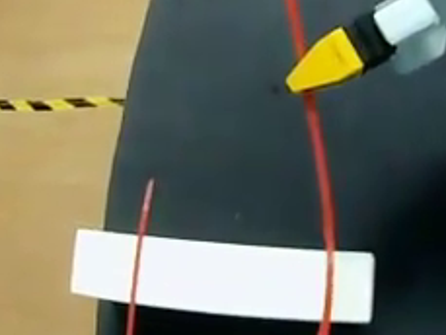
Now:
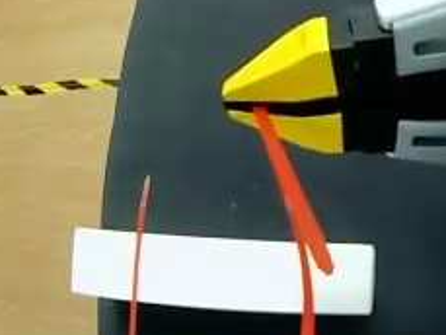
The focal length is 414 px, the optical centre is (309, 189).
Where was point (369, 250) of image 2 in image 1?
[369, 257]
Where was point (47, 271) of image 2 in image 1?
[48, 283]
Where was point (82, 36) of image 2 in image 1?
[91, 53]
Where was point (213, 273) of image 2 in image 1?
[212, 277]
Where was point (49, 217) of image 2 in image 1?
[52, 231]
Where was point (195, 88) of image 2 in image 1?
[201, 100]
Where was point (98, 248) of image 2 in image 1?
[99, 249]
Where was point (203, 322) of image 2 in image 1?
[202, 331]
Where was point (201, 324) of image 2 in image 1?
[199, 333]
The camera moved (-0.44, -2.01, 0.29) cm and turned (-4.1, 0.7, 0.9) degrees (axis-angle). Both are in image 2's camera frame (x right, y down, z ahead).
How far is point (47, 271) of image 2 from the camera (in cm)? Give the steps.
Match in image 1: (48, 283)
Lens distortion: too large to triangulate
Depth ≈ 114.2 cm
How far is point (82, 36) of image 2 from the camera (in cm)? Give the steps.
Match in image 1: (91, 53)
Lens distortion: too large to triangulate
Depth ≈ 131.0 cm
